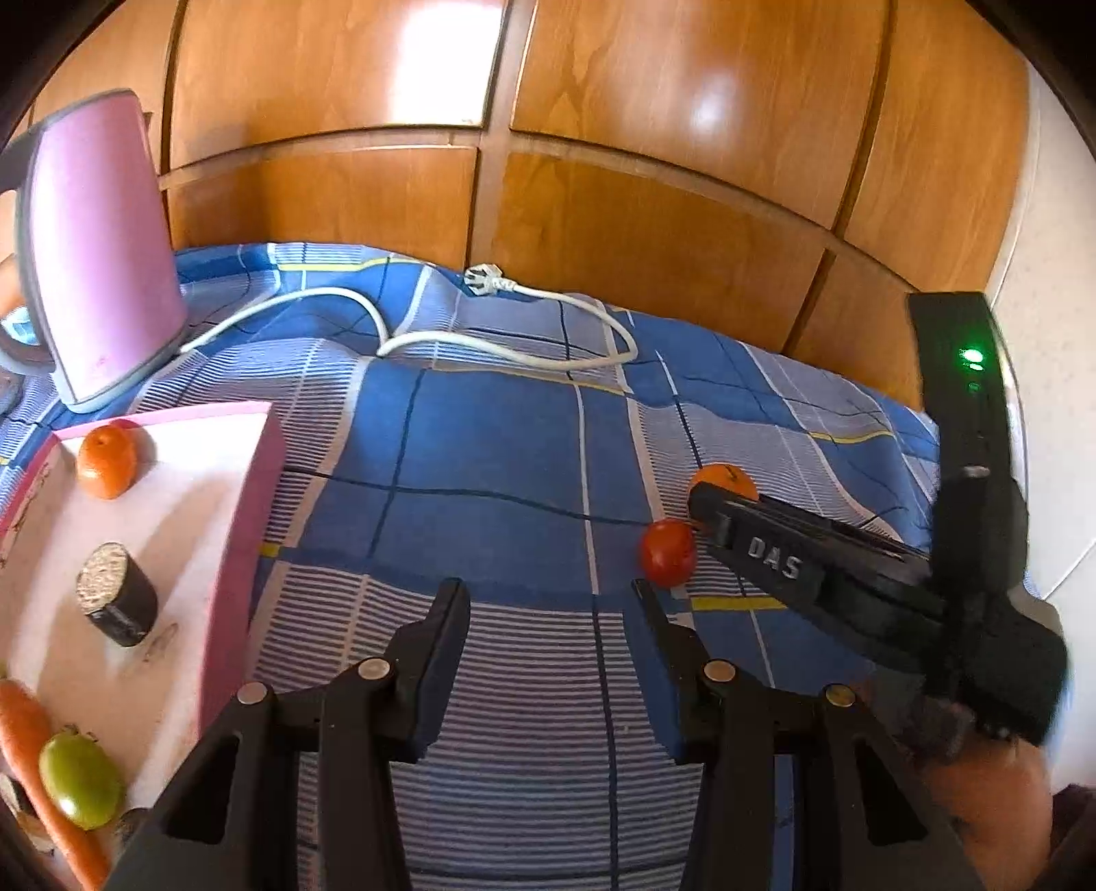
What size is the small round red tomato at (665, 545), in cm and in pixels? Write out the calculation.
True size ≈ 2.9 cm
Endpoints: (661, 520), (673, 586)
Size in pixels = √((673 - 661)² + (586 - 520)²) = 67 px
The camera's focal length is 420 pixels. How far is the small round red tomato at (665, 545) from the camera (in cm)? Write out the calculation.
Depth = focal length · true size / size in pixels = 420 · 2.9 / 67 = 18.2 cm
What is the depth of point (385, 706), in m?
0.066
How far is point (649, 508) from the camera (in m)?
0.217
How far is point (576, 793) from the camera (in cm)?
11.0
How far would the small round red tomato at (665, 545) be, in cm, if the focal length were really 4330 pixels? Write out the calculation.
Depth = focal length · true size / size in pixels = 4330 · 2.9 / 67 = 187.4 cm
